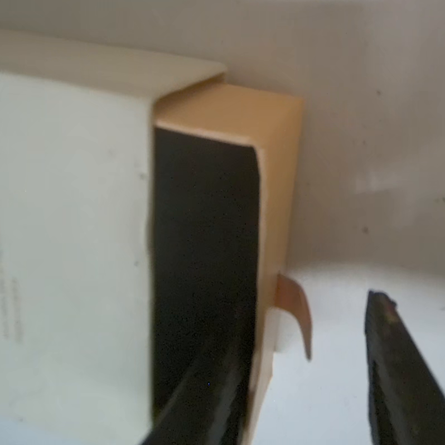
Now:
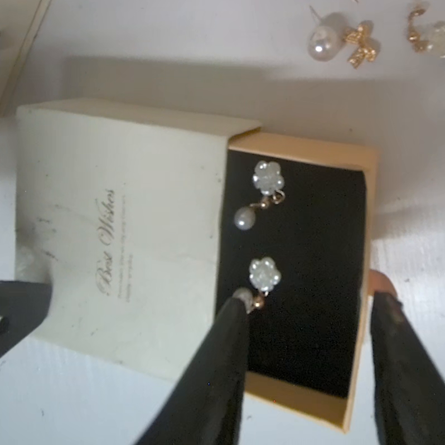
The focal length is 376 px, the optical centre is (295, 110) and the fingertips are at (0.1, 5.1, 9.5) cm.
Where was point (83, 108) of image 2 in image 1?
out of view
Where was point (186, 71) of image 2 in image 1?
out of view
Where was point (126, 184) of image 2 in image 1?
out of view
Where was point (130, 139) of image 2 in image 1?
out of view
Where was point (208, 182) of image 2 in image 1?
[123, 178]
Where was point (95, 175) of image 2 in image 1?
out of view
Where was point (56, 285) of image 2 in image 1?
out of view
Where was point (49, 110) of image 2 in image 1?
out of view
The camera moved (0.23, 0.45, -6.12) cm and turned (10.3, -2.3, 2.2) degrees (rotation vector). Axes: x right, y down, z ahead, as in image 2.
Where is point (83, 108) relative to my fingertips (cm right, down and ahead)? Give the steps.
In image 1: out of view, so can't triangulate
Depth ≈ 15.7 cm
Right of the camera = (x - centre x) * depth / focal length = (83 - 295) * 15.7 / 376 = -8.9 cm
Down from the camera = (y - centre y) * depth / focal length = (108 - 110) * 15.7 / 376 = -0.1 cm
From the fingertips = (right, down, depth) - fingertips = (-8.9, -0.1, 15.7) - (0.1, 5.1, 9.5) = (-9.0, -5.2, 6.2) cm
Is that point where the fingertips would close? no
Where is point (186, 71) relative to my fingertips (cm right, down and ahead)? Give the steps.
In image 1: out of view, so can't triangulate
Depth ≈ 17.0 cm
Right of the camera = (x - centre x) * depth / focal length = (186 - 295) * 17.0 / 376 = -4.9 cm
Down from the camera = (y - centre y) * depth / focal length = (71 - 110) * 17.0 / 376 = -1.8 cm
From the fingertips = (right, down, depth) - fingertips = (-4.9, -1.8, 17.0) - (0.1, 5.1, 9.5) = (-5.0, -6.9, 7.5) cm
Is that point where the fingertips would close? no
